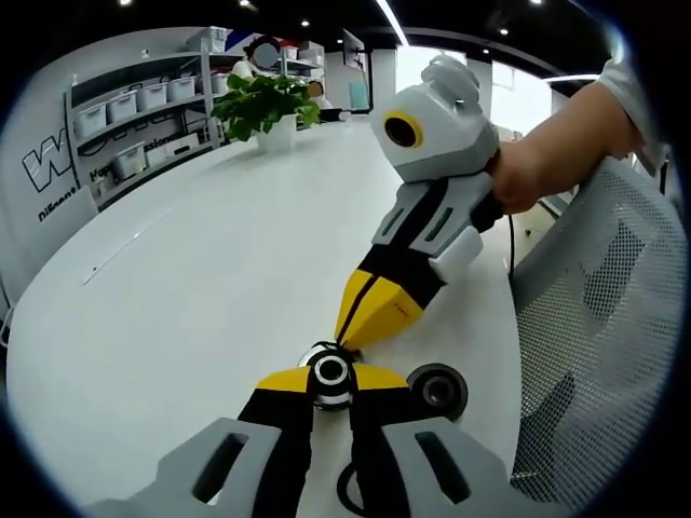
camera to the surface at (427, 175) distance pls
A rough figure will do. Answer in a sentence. The camera is 0.14 metres from the surface at (427, 175).
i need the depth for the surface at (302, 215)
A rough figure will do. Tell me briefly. Around 0.31 metres.
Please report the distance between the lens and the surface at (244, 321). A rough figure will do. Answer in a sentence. The surface at (244, 321) sits about 0.17 metres away.
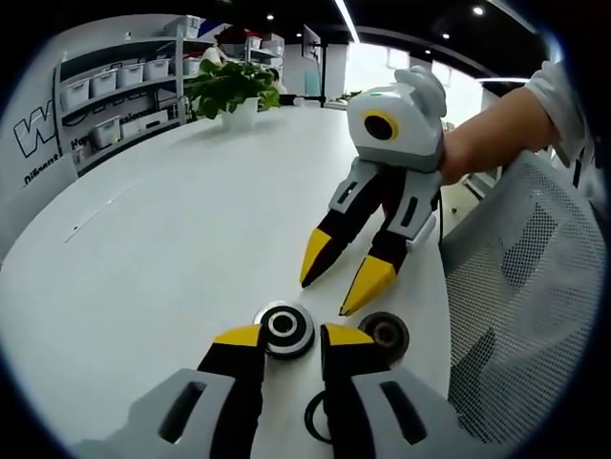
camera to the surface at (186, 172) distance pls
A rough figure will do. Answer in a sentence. The camera is 0.36 metres from the surface at (186, 172).
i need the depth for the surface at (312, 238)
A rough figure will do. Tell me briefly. Around 0.17 metres.
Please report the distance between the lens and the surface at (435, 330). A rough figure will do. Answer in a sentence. The surface at (435, 330) sits about 0.14 metres away.
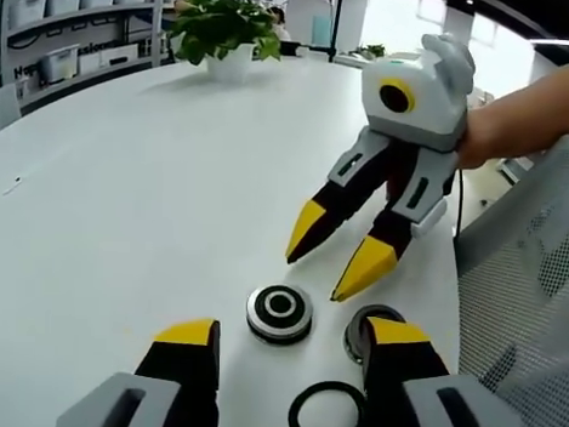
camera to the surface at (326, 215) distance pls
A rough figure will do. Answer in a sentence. The camera is 0.19 metres from the surface at (326, 215).
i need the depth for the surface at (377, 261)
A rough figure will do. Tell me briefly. Around 0.15 metres.
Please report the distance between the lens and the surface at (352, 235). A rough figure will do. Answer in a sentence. The surface at (352, 235) sits about 0.24 metres away.
